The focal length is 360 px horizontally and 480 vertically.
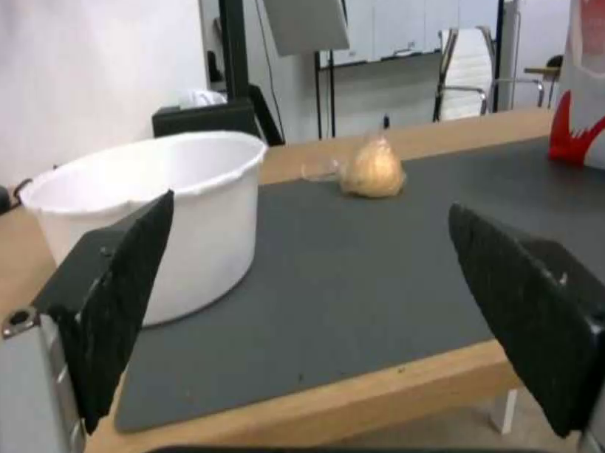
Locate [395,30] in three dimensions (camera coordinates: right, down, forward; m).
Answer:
(0.754, -1.200, 2.924)

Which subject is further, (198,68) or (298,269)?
(198,68)

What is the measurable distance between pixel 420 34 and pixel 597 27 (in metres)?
2.79

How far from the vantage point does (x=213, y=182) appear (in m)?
0.28

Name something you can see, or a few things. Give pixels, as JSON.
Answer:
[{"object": "bowl", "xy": [162, 187]}]

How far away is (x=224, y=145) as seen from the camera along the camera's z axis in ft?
1.43

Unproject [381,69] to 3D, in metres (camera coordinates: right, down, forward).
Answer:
(0.686, -1.031, 3.142)

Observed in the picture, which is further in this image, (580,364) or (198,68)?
(198,68)

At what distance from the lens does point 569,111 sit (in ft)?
1.80

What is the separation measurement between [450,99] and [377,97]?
0.85 m

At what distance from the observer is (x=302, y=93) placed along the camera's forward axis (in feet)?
9.91

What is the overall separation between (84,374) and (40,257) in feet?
1.54

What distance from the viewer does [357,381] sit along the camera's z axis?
0.26 metres

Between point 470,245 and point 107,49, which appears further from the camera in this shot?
point 107,49

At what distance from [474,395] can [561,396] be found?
209mm

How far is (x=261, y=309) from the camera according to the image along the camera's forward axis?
1.065 feet

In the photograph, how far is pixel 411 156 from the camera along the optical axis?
688 millimetres

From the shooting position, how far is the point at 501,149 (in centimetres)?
67.7
